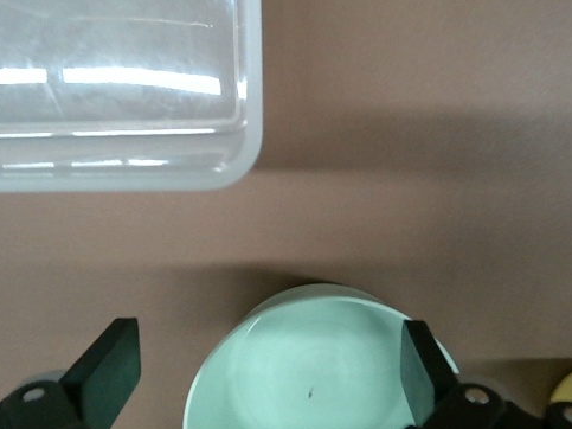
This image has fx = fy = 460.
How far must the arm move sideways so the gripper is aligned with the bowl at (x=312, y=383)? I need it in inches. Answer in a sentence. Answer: The lateral offset of the bowl at (x=312, y=383) from the gripper fingertips is 0.7 inches right.
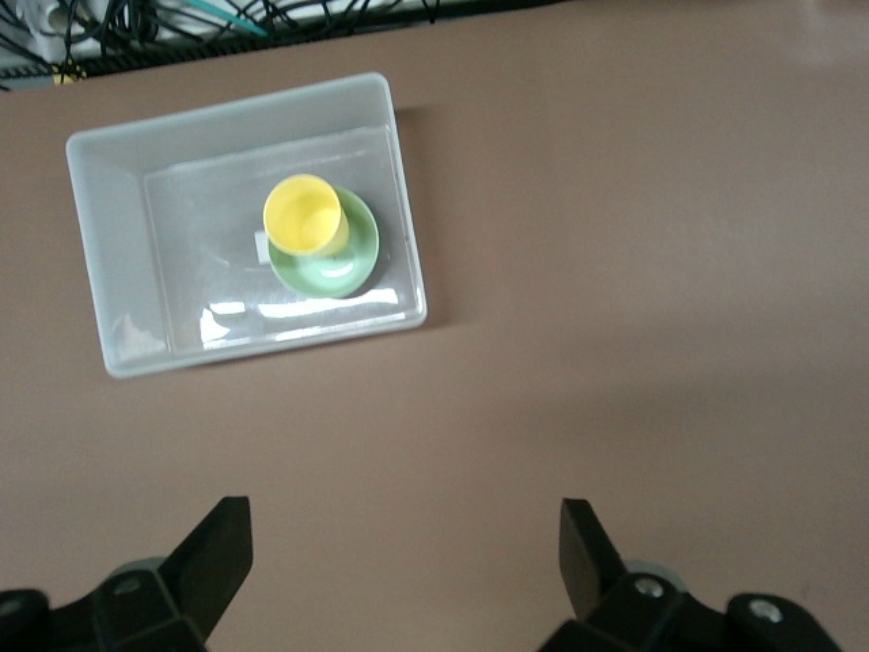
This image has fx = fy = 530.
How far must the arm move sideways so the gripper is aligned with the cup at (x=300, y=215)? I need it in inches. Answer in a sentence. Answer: The lateral offset of the cup at (x=300, y=215) from the gripper fingertips is 5.0 inches left.
